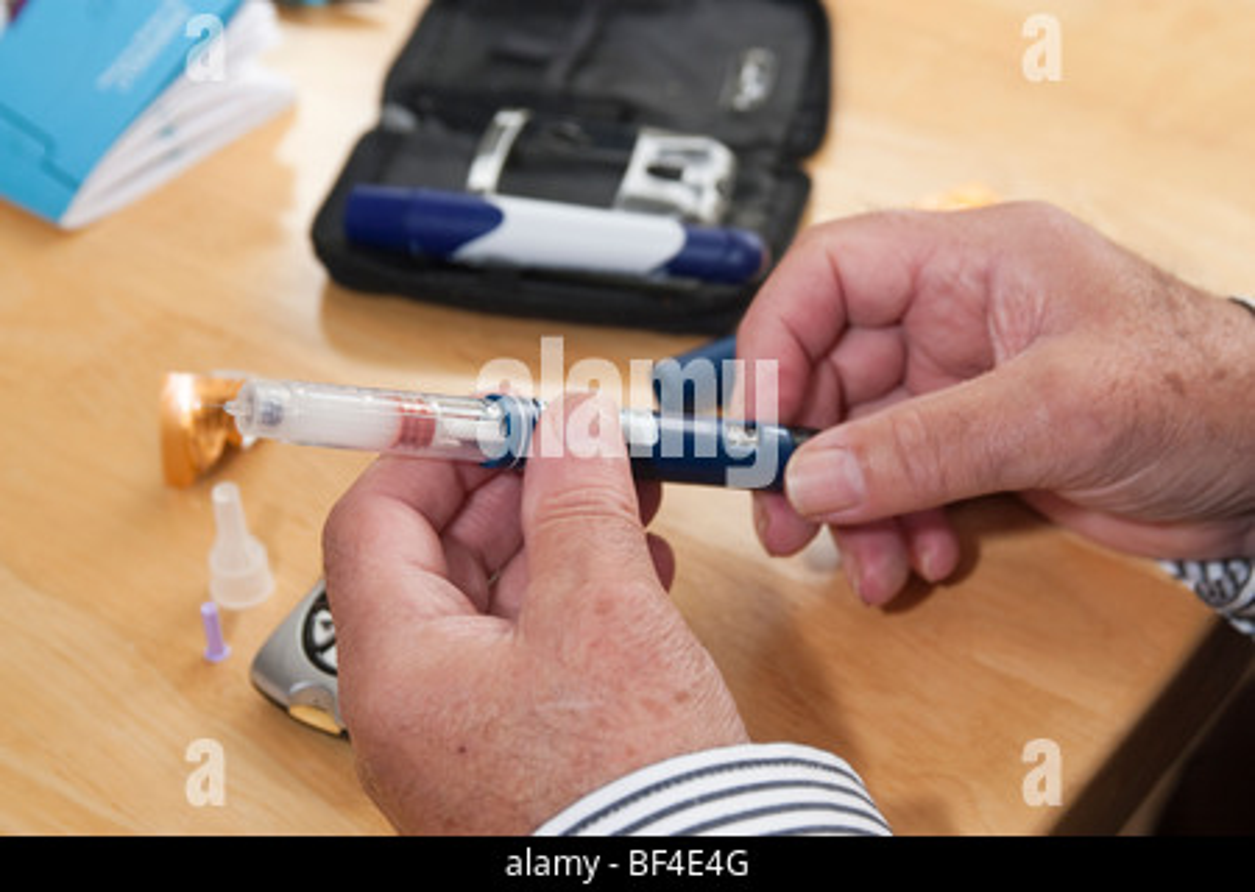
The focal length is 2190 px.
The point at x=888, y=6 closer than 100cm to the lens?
yep
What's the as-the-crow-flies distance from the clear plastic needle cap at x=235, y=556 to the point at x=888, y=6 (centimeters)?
37.9cm
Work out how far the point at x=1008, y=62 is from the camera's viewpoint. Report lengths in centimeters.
84.0cm
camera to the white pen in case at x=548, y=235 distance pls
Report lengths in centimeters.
72.0cm
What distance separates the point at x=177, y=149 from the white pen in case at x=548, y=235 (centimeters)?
15.8cm
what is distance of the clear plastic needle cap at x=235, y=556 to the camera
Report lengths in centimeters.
63.3cm
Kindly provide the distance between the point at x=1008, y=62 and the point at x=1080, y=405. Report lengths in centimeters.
26.0cm
